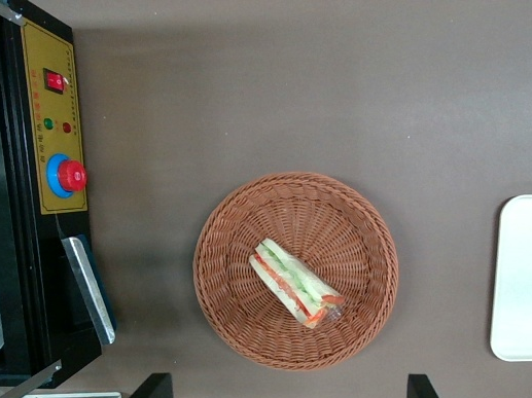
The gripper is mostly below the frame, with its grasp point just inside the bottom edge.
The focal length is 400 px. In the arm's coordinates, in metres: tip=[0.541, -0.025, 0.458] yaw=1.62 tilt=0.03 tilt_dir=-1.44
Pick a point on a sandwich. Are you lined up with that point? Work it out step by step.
Sandwich: at (294, 282)
Going straight down, the gripper lands at: (322, 237)
Offset right in the image ≈ -0.035 m
Offset up in the image ≈ -0.048 m
Image right, in the arm's axes = (cos(yaw), sin(yaw)) = (cos(1.62), sin(1.62)) = (-0.049, 0.999)
Image up, in the arm's axes = (-sin(yaw), cos(yaw)) = (-0.999, -0.049)
Move = offset right × image right + offset up × image up = -0.035 × (-0.049, 0.999) + (-0.048) × (-0.999, -0.049) = (0.050, -0.033) m
New position = tip + move = (0.541, -0.025) + (0.050, -0.033) = (0.591, -0.058) m
Length of the move = √(0.050² + (-0.033)²) = 0.060 m
Lined up (within 0.02 m)? 0.060 ≥ 0.02, so no
